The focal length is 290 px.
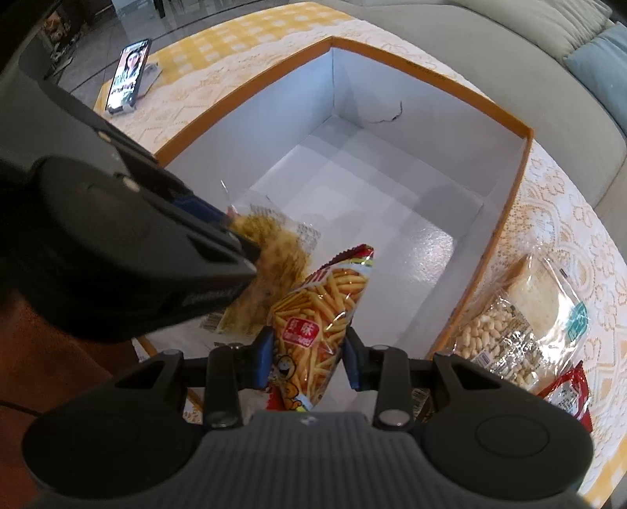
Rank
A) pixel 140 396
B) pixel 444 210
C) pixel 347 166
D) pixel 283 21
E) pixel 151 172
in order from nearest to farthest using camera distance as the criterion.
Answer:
pixel 140 396, pixel 151 172, pixel 444 210, pixel 347 166, pixel 283 21

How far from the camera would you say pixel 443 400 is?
6.7 cm

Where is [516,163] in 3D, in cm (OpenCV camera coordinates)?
(15.8, -7.7, 17.3)

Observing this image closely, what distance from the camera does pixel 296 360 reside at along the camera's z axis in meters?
0.119

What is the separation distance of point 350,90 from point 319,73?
0.137 ft

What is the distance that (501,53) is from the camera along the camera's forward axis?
414 mm

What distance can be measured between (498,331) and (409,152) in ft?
0.687

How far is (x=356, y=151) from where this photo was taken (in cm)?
30.4

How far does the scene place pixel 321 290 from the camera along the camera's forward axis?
0.438ft

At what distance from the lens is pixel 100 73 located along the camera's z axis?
4.667 feet

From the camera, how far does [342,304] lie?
0.418 feet

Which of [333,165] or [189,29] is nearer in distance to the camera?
[333,165]

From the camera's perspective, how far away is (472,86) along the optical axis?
36.1 cm

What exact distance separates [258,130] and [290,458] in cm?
25.9

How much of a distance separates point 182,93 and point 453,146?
0.409 metres

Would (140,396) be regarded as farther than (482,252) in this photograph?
No

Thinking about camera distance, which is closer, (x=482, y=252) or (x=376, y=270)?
(x=482, y=252)

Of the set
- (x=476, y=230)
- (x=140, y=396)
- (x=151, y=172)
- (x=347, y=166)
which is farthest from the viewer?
(x=347, y=166)

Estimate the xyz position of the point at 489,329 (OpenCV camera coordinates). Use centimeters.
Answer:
(13.4, 4.8, 18.6)

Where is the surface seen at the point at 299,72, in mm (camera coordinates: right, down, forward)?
(-8, -181, 233)

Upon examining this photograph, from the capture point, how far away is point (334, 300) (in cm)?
12.9

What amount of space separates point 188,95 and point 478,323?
48.5 cm

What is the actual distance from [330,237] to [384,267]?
56 mm
